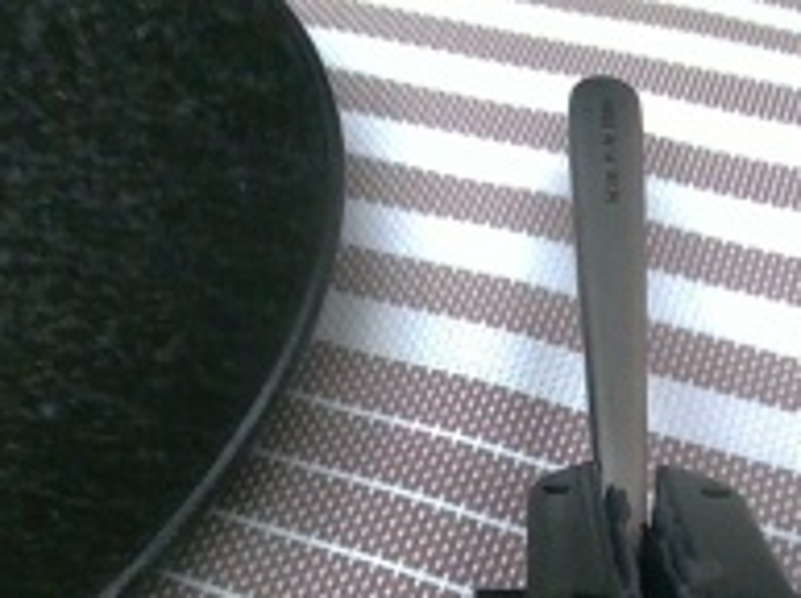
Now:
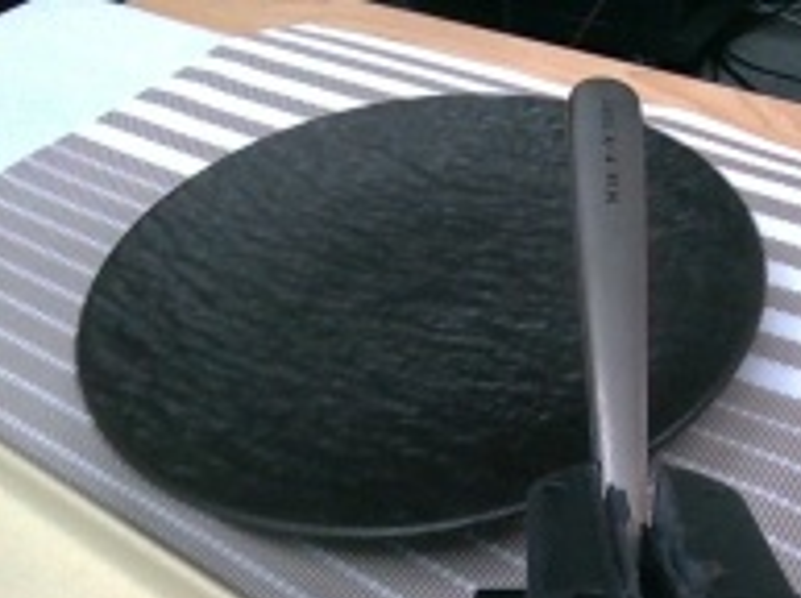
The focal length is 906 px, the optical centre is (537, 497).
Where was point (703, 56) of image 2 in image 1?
out of view
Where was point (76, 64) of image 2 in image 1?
out of view
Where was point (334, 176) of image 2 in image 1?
out of view
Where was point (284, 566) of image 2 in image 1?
out of view
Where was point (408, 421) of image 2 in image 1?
out of view
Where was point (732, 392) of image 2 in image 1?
[336, 372]
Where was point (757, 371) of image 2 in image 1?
[374, 327]
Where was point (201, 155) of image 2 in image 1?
out of view
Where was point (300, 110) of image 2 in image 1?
out of view
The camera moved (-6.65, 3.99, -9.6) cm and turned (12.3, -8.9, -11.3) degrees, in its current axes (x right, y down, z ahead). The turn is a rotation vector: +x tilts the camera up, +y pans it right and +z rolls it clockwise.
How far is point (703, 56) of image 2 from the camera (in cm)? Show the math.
In image 1: out of view, so can't triangulate
Estimated depth: about 162.3 cm
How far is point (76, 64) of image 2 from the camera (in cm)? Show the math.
In image 1: out of view, so can't triangulate
Estimated depth: about 43.9 cm
